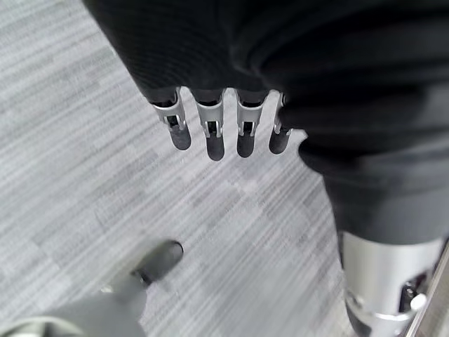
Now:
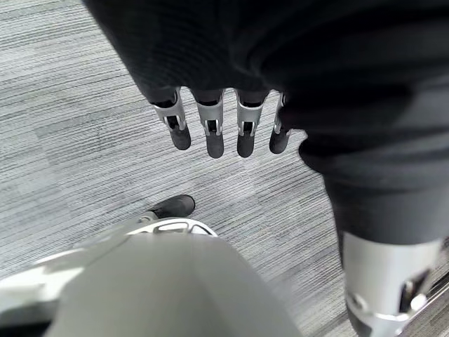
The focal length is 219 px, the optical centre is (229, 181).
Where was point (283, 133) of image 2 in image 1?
on the gripper
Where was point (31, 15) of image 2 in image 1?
out of view
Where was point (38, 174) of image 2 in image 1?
[53, 280]
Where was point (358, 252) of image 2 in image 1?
on the gripper
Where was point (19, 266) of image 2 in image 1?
out of view
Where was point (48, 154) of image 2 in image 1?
[55, 257]
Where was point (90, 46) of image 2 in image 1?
[58, 136]
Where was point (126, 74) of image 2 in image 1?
[102, 149]
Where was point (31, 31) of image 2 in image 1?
out of view
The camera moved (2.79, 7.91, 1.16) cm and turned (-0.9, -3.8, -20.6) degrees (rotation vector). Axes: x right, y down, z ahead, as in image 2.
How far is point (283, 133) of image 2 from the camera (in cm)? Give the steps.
In image 1: it moves with the camera, so can't triangulate
Estimated depth ~ 17.0 cm
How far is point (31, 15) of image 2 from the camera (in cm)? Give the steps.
In image 1: out of view, so can't triangulate
Estimated depth ~ 49.0 cm
